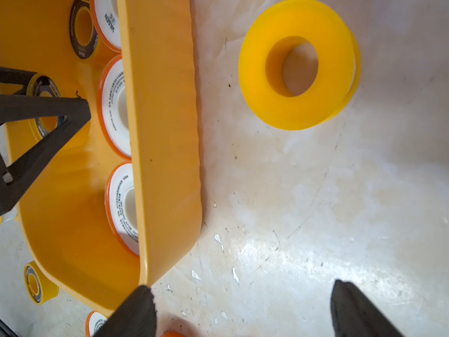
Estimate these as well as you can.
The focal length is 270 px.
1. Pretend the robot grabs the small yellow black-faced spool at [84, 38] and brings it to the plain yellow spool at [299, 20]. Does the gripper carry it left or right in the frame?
right
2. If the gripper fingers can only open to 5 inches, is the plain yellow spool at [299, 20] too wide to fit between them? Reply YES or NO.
NO
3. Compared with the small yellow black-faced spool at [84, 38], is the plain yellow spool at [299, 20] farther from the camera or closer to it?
closer
